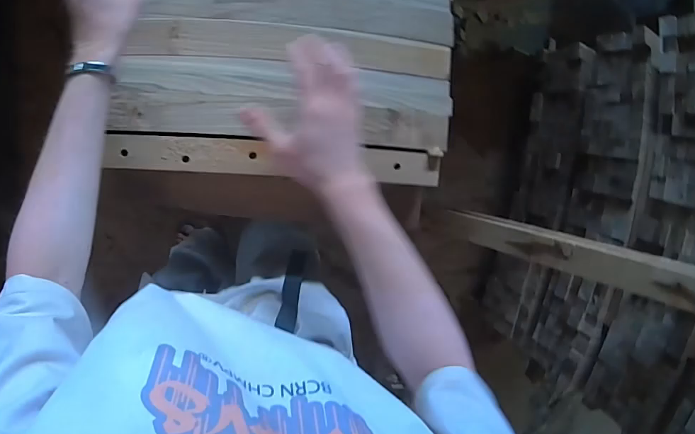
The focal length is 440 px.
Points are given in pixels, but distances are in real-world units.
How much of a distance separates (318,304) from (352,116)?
0.824ft

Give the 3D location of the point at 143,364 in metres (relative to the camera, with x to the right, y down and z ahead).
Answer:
(-0.138, 0.107, 0.269)

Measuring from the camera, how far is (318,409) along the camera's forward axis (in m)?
0.314

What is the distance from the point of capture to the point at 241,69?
0.483 m

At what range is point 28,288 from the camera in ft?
0.877

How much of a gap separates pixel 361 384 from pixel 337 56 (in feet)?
1.094

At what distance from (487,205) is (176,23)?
119.6cm

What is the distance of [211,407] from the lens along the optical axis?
0.841 feet

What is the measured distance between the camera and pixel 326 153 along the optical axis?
16.98 inches

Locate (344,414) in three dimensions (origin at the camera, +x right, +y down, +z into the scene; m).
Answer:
(0.005, 0.152, 0.315)

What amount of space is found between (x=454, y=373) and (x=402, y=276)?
111mm

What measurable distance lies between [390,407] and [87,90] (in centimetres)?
38.9

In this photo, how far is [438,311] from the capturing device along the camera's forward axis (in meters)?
0.428

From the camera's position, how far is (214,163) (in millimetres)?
489

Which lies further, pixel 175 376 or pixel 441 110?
pixel 441 110

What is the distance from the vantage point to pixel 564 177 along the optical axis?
1145mm

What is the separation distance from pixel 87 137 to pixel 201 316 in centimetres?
19.9

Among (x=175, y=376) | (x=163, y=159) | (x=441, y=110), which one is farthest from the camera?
(x=441, y=110)

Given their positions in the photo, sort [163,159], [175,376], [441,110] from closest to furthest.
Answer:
[175,376]
[163,159]
[441,110]

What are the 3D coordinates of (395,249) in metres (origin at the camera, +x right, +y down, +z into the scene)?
(0.048, 0.032, 0.434)

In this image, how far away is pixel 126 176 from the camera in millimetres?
1149
